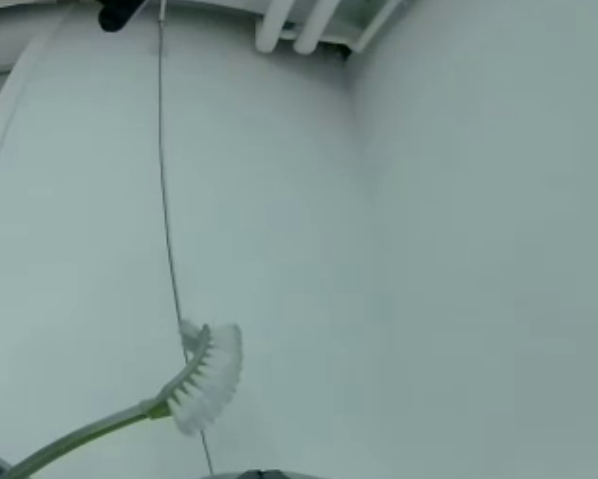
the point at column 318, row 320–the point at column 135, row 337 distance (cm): 58
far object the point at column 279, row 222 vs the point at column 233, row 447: point at column 279, row 222
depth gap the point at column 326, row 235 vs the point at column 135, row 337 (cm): 37
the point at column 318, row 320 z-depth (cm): 92
